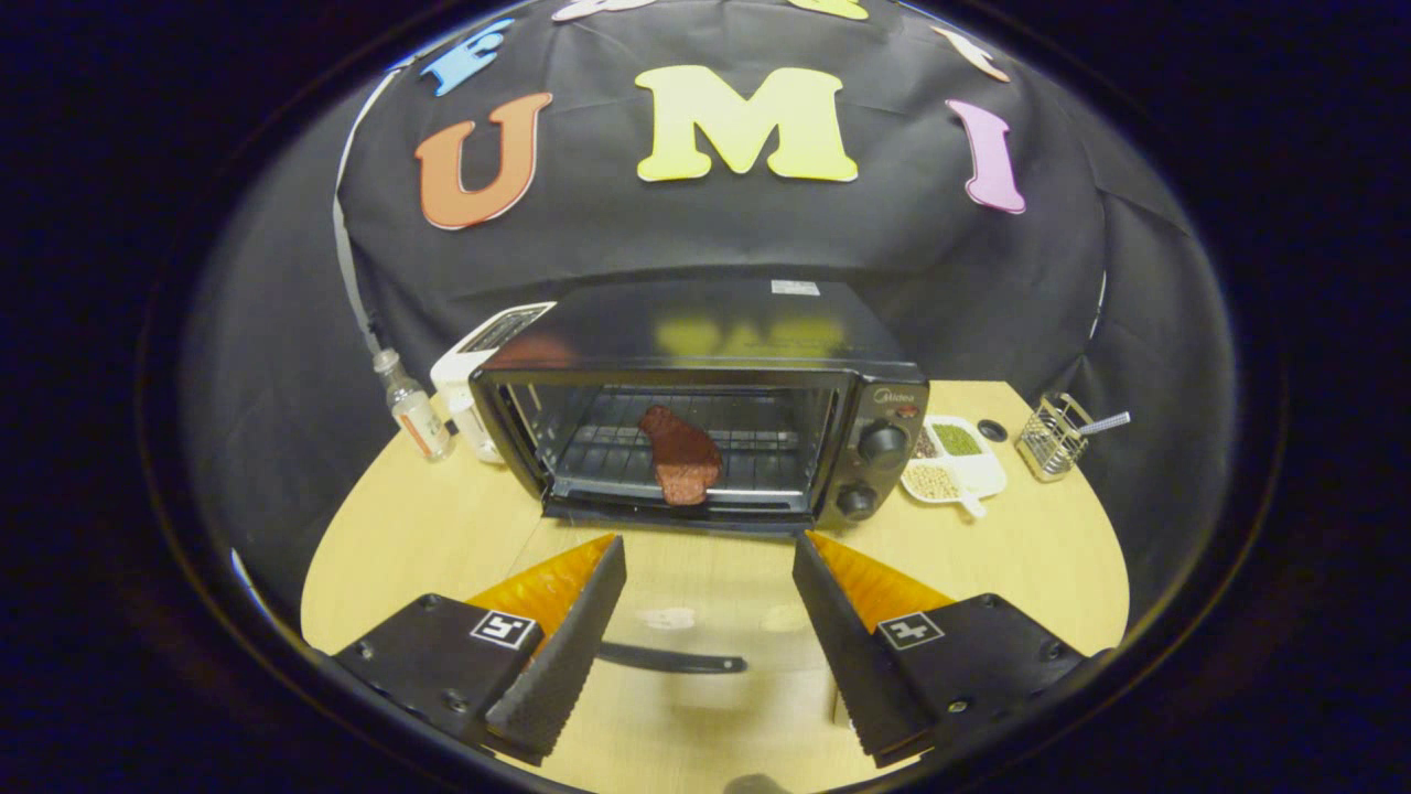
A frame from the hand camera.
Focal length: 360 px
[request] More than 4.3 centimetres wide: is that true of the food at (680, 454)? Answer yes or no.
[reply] yes
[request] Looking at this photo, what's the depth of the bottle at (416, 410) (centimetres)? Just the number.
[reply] 35.7
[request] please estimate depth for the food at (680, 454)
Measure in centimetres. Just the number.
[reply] 31.8
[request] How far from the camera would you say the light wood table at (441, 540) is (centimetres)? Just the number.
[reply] 28.2
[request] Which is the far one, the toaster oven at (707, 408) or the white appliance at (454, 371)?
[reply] toaster oven
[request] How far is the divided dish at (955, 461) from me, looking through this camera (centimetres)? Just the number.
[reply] 36.2
